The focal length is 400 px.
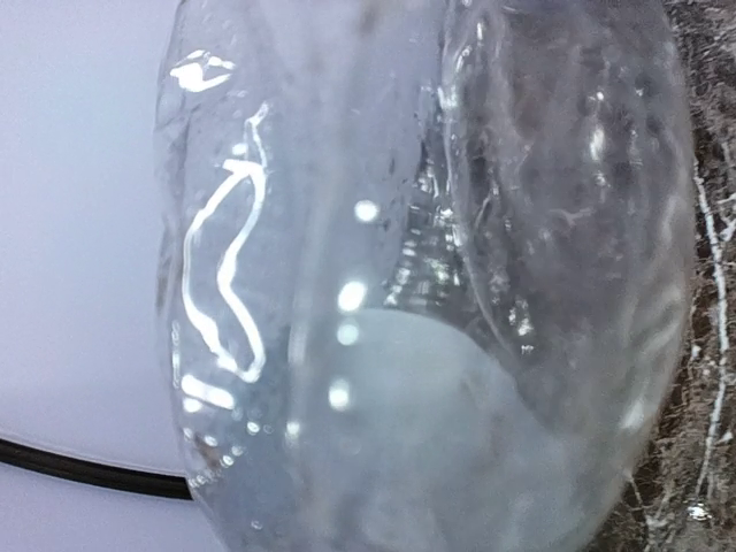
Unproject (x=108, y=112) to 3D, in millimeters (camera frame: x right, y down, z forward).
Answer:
(-375, -248, 475)

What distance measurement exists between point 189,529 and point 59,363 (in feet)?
1.038

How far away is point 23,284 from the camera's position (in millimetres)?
439

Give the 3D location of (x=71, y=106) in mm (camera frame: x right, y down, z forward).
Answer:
(-432, -258, 447)

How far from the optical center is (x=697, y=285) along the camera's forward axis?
0.227m

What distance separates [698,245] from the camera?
236 millimetres

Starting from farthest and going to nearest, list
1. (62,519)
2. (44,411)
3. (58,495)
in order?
(44,411) → (58,495) → (62,519)

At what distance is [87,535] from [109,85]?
0.645 meters

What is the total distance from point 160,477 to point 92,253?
373 millimetres

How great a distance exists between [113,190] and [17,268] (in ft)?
0.639

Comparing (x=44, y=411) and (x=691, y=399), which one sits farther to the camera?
(x=44, y=411)

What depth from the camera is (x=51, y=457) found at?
45.3 centimetres

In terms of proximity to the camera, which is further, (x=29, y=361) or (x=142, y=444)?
(x=142, y=444)

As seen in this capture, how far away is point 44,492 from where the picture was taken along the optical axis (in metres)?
0.396

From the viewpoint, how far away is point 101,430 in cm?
50.3

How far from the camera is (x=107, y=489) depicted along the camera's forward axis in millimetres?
481

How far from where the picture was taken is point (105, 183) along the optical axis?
48.7cm

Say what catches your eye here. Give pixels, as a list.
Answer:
- bottle (437, 288)
